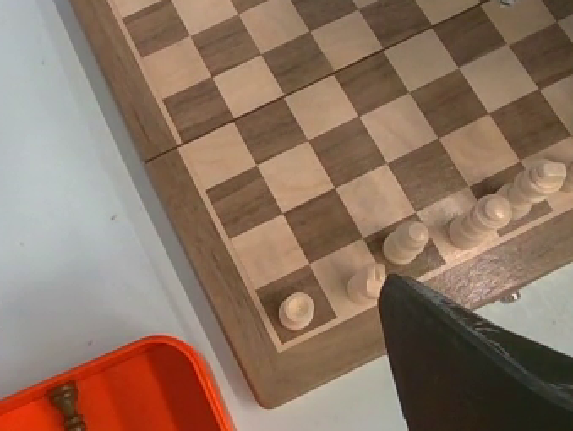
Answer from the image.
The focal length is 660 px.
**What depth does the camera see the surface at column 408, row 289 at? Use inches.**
Roughly 5 inches from the viewpoint.

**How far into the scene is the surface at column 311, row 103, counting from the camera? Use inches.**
The surface at column 311, row 103 sits about 14 inches away.

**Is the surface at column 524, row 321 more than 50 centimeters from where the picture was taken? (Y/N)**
N

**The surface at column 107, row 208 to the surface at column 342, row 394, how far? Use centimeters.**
16 centimeters

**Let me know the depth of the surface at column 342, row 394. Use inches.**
Around 14 inches.

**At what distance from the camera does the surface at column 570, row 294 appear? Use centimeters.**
It's about 37 centimeters away.

